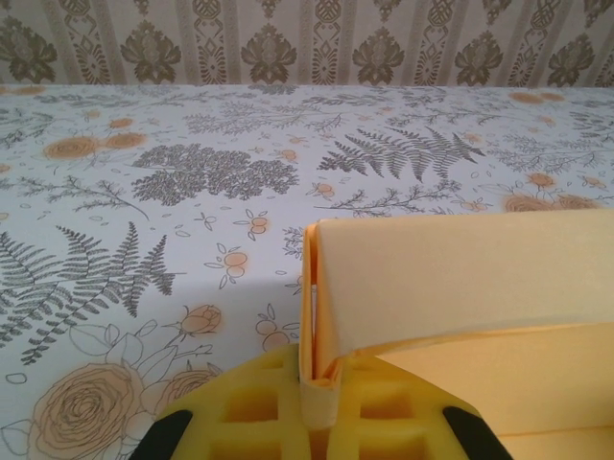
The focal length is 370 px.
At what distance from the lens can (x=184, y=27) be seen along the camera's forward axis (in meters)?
0.43

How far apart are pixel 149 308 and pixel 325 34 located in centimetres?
40.4

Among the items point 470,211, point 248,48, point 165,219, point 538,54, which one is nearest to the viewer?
point 165,219

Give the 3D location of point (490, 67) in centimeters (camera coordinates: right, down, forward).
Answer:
(25.0, -22.6, 51.3)

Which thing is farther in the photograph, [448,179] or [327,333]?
[448,179]

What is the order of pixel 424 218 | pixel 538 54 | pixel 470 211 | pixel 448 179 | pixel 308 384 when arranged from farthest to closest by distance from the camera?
1. pixel 538 54
2. pixel 448 179
3. pixel 470 211
4. pixel 424 218
5. pixel 308 384

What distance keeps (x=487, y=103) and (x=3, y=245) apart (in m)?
0.48

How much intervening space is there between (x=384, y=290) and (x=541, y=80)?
61.0 centimetres

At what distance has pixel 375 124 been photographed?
0.38m

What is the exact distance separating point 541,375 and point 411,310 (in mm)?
97

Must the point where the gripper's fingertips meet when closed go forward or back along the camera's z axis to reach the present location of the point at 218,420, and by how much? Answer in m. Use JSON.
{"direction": "back", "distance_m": 0.033}

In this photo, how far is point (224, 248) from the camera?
224 mm

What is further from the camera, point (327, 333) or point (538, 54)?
point (538, 54)

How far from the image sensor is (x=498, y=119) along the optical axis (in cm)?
40.5

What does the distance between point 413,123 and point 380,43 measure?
0.517ft

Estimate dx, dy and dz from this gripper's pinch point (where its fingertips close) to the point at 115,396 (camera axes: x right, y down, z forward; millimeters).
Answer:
(-82, 34, 59)

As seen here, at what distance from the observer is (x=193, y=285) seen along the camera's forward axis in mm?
201

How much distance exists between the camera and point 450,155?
1.092 feet

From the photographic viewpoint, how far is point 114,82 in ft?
1.52

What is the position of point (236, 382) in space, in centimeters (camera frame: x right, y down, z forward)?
(-1.4, 3.0, 7.3)

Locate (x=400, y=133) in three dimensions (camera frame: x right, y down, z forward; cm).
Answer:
(8.7, -9.4, 36.2)

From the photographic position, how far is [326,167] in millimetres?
305

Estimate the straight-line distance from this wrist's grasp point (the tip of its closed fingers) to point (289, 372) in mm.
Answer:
18

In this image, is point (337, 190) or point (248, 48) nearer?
point (337, 190)

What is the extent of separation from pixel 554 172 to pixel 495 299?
0.32 m

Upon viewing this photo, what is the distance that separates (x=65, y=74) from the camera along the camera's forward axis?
0.45m

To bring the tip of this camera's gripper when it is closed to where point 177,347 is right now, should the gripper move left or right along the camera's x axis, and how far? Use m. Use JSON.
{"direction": "left", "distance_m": 0.063}
